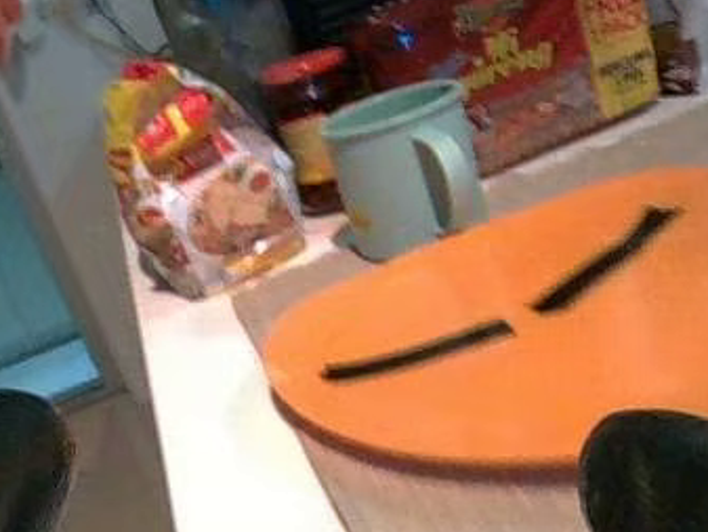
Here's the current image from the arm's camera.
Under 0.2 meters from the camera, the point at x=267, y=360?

Nope

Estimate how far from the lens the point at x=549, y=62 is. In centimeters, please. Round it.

59 centimeters

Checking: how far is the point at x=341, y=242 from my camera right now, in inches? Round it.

22 inches

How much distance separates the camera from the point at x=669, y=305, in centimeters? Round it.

35 centimeters

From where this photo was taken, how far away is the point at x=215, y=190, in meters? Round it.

0.54 meters

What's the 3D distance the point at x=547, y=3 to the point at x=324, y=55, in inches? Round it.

6 inches

